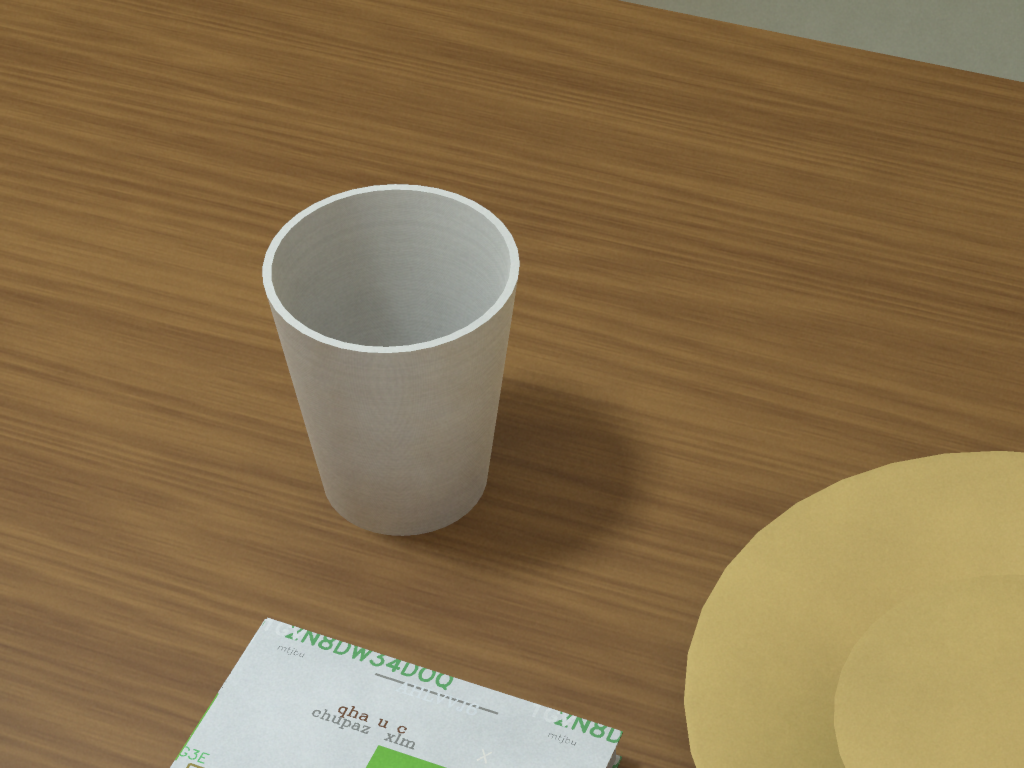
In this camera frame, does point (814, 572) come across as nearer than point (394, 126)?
Yes

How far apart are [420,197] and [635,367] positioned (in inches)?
5.09

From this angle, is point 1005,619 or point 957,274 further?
point 957,274

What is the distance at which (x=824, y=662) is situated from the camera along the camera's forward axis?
777 millimetres

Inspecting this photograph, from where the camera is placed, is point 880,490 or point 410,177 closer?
point 880,490

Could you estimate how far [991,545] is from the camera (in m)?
0.81

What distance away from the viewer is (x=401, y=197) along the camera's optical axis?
31.96 inches

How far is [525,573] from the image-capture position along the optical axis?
816 mm

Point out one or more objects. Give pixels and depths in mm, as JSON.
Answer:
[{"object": "cup", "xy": [396, 401], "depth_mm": 769}]

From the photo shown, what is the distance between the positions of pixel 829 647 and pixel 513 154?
302 millimetres

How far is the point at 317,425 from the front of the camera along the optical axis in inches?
31.44

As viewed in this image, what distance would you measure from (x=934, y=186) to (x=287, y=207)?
275 millimetres

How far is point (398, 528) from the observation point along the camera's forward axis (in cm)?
82.6

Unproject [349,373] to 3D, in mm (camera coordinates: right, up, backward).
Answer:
(-54, 4, -760)

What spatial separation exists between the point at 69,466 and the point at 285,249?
13.3 centimetres

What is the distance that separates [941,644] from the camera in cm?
78.4

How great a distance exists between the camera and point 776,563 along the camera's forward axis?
31.48 inches

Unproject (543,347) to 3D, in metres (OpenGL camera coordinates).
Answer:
(0.012, 0.014, -0.901)
